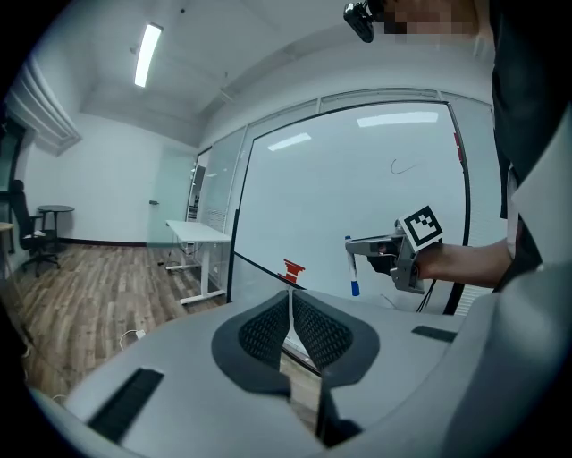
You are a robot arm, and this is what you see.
How far off is pixel (405, 275) from the whiteboard seen at (357, 196)? Answer in millimetres. Answer: ~354 mm
